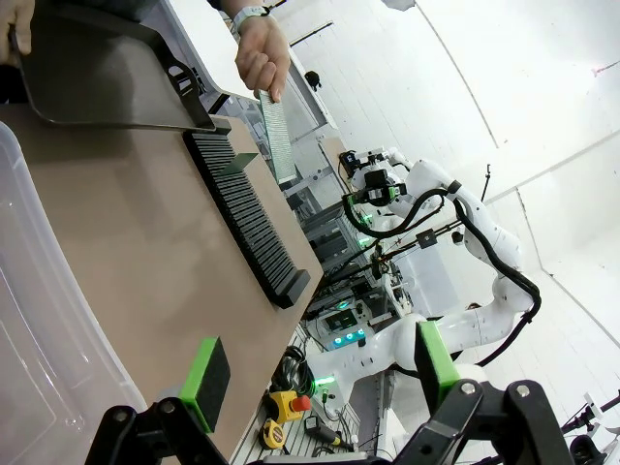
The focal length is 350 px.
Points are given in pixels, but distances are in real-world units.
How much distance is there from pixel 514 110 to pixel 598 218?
1.95 meters

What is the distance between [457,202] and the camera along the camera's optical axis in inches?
35.83

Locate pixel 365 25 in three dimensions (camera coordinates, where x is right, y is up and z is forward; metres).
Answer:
(0.672, 2.572, 3.694)

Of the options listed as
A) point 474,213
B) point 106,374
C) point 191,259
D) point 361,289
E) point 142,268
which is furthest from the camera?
point 361,289

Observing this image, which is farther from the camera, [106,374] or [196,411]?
[106,374]

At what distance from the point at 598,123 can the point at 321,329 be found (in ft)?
14.01

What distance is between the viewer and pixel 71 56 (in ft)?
1.39

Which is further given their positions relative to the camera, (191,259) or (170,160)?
(170,160)

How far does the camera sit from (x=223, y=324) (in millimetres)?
593

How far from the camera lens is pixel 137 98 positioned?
0.56m

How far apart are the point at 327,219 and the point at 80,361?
2.57 m

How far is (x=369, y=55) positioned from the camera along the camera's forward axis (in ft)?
12.55

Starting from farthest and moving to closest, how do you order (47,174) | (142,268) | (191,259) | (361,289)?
(361,289) → (191,259) → (142,268) → (47,174)

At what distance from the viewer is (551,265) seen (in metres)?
4.02

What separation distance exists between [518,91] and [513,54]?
1.521ft

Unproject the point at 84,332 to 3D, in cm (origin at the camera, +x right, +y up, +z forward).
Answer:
(-20.3, -8.6, 26.2)

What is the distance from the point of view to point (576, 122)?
336.1 centimetres

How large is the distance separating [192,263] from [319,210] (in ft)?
9.45

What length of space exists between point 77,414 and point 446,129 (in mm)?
4391

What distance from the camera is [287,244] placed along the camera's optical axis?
3.302ft

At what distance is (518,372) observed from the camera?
2841 millimetres

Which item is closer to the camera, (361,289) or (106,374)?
(106,374)

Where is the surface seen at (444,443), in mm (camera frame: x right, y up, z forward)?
(38, -58, 82)
